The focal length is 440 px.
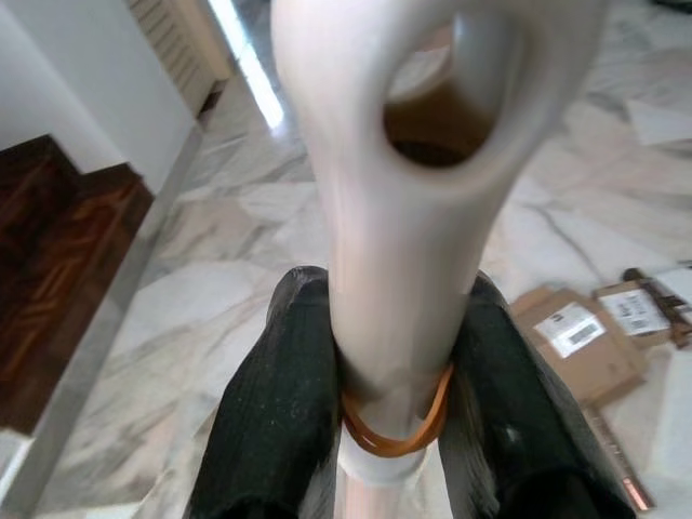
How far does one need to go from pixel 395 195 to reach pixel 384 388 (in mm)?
31

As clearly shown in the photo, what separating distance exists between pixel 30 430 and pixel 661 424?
50.02 inches

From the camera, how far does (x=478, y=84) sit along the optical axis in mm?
69

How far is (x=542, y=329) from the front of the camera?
850mm

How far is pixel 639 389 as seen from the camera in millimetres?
787

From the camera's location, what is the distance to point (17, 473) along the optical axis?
93.8 centimetres

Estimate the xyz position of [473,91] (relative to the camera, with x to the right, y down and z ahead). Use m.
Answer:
(0.019, -0.026, 0.069)

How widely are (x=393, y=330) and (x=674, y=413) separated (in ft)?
2.995

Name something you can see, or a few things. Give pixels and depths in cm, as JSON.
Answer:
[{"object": "cream plastic brush handle", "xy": [416, 195], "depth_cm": 6.5}]

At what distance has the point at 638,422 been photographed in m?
0.756

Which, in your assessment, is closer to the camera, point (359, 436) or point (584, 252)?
point (359, 436)

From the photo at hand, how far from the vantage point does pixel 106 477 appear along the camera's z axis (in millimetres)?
958

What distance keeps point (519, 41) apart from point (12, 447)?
1.242 metres

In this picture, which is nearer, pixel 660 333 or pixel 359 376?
pixel 359 376

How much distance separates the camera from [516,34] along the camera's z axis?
0.200 ft

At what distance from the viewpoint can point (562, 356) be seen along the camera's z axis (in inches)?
31.94

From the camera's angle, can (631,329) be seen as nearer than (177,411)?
Yes

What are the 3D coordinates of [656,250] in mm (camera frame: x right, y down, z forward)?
(652, -14, 941)
